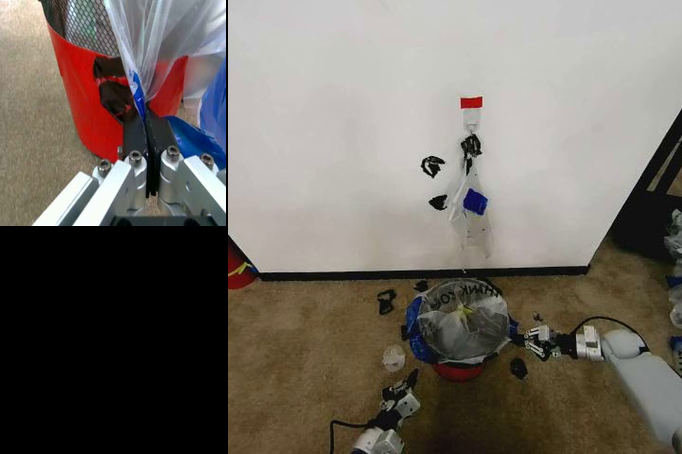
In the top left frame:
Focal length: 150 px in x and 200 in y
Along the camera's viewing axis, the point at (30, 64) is 39.4 centimeters out.
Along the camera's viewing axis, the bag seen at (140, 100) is 12.1 centimeters out.
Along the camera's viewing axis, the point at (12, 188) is 23.0 centimeters out.
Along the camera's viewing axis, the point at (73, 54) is 15.2 centimeters out.
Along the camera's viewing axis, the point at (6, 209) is 21.5 centimeters out.
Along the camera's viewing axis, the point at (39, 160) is 25.3 centimeters out.
